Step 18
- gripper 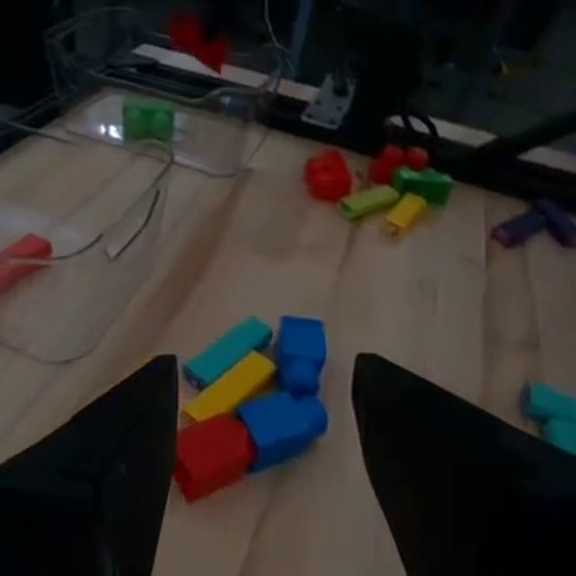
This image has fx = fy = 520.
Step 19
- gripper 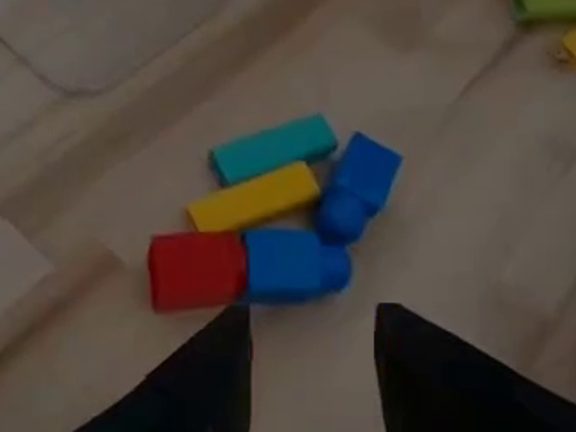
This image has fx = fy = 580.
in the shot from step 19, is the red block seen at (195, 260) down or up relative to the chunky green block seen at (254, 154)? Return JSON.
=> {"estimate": "down"}
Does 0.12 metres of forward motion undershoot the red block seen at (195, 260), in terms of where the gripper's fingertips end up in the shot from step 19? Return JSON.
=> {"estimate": true}
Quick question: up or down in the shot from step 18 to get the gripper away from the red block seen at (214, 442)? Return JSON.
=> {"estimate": "up"}
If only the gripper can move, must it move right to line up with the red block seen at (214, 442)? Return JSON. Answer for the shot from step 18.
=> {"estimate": false}
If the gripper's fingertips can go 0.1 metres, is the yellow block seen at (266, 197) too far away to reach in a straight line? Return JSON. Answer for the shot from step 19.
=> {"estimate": true}
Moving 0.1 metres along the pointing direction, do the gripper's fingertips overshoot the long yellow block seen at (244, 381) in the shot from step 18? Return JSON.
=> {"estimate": false}
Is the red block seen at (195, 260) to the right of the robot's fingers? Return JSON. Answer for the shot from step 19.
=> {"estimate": false}
